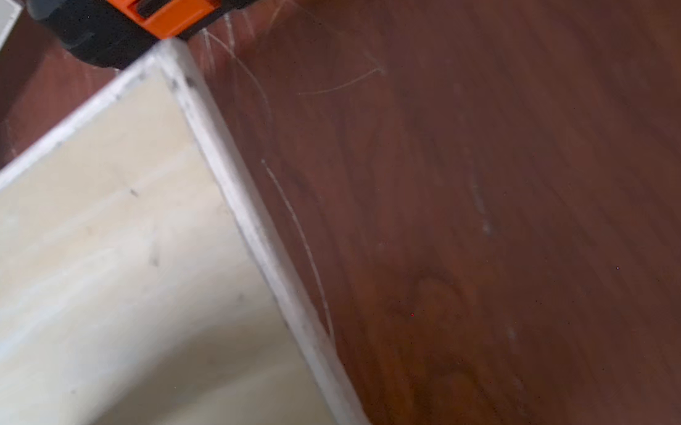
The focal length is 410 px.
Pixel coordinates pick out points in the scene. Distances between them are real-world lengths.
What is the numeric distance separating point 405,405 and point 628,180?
0.100m

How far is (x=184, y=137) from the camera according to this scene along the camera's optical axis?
0.074m

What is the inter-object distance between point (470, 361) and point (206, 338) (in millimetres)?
110

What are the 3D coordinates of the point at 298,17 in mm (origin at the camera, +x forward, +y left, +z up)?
(206, 22, 85)

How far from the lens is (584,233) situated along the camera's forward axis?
0.150 m

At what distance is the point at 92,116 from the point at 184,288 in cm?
3.6

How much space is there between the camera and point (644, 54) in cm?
15.3

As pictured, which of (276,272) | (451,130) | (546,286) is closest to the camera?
(276,272)

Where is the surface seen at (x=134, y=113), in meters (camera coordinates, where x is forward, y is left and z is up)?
(0.074, 0.039, 0.017)

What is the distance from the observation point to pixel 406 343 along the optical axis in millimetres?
165

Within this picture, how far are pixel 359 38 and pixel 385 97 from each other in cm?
2.9

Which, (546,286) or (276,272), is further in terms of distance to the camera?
(546,286)

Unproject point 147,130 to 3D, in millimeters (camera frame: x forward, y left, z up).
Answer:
(74, 37, 15)

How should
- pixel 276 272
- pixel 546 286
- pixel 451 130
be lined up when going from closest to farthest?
1. pixel 276 272
2. pixel 546 286
3. pixel 451 130

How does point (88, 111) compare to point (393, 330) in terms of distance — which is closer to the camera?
point (88, 111)

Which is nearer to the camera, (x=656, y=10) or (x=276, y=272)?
(x=276, y=272)

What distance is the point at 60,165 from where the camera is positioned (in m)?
0.077

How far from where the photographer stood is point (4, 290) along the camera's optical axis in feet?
0.265

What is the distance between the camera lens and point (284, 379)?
75 mm

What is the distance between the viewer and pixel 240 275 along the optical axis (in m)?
0.075

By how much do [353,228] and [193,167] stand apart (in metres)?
0.113

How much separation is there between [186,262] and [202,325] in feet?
0.039

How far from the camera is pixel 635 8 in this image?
15.6cm
